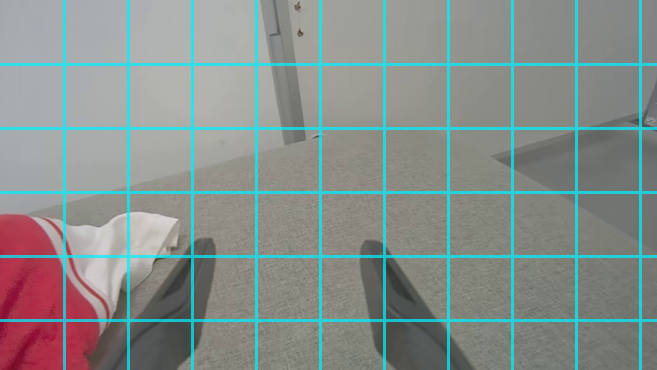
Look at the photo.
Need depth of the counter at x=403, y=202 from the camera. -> 29.1 cm.
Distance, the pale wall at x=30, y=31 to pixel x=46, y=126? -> 11.7 cm.
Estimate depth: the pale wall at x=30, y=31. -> 39.0 cm.
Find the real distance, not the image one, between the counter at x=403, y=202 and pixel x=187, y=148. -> 36.2 cm.
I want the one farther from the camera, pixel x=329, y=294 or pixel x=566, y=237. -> Pixel x=566, y=237.
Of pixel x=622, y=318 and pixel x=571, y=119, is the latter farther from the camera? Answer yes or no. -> Yes.
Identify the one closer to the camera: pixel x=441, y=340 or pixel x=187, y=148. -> Pixel x=441, y=340.
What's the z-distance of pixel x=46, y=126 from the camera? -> 43.7 cm.
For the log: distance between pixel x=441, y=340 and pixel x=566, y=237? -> 21.2 cm.
